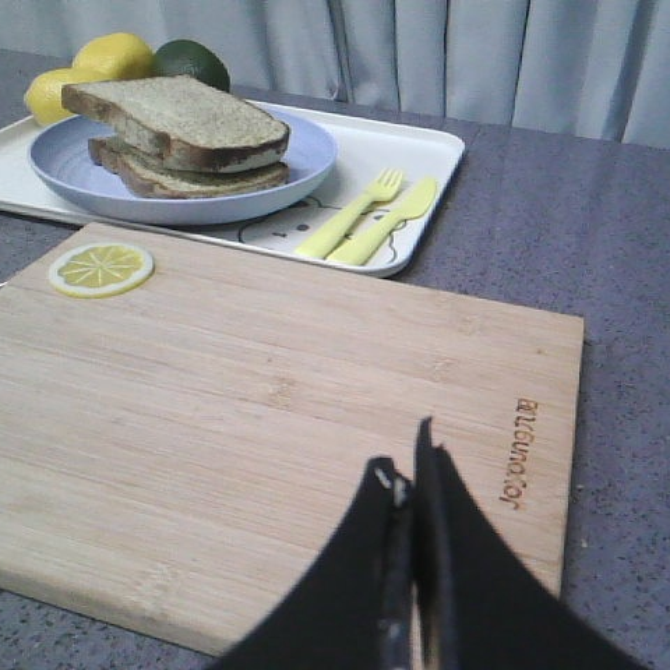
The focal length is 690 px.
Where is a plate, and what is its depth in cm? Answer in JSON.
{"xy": [62, 164], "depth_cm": 52.9}
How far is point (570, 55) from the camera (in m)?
0.68
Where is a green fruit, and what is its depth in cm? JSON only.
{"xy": [180, 56], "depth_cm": 62.8}
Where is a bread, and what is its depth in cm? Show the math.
Position in the image: (176, 119)
Opposite edges: (86, 82), (272, 162)
Size in the image = sqrt((272 - 86)^2 + (162 - 82)^2) = 202 px
Physical size ≈ 14.8 cm
Depth = focal length * physical size / size in the image = 690 * 14.8 / 202 = 50.6 cm
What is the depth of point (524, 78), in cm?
69.7
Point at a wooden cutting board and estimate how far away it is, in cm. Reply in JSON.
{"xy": [168, 438], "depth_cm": 31.1}
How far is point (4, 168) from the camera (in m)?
0.56
